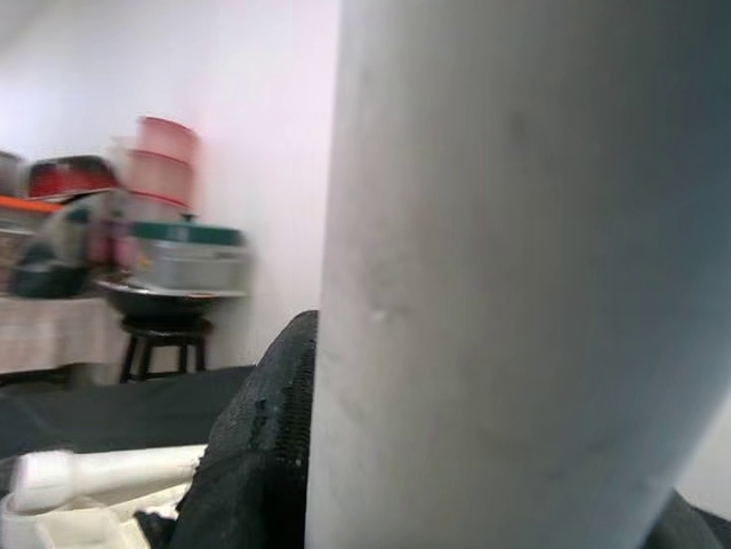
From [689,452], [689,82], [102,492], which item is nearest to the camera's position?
[689,82]

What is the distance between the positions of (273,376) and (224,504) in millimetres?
19

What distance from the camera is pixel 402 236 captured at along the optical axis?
0.053 metres

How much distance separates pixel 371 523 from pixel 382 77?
2.19 inches

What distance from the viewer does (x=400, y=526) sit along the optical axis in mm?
60

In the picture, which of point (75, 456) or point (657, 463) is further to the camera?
point (75, 456)

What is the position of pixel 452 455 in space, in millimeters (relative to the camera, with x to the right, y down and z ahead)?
(11, 21, 56)

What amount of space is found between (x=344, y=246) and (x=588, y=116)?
0.102ft

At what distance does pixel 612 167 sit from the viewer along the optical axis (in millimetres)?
45

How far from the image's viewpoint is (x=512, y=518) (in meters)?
0.057

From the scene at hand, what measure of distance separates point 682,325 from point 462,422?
27 millimetres

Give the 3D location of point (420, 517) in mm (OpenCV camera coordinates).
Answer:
(7, 30, 59)

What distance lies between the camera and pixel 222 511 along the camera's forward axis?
0.060 metres

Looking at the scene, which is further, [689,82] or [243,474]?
[243,474]

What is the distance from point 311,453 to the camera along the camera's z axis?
2.64 inches

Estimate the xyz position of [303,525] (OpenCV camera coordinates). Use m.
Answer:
(-0.009, 0.035, 0.067)

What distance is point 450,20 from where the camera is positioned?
4.6 centimetres

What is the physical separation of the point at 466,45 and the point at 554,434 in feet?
0.144

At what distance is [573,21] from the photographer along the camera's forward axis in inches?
1.69

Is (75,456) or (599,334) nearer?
(599,334)

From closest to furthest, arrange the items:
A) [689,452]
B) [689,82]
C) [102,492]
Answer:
1. [689,82]
2. [689,452]
3. [102,492]

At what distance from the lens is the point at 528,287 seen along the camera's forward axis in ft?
0.163
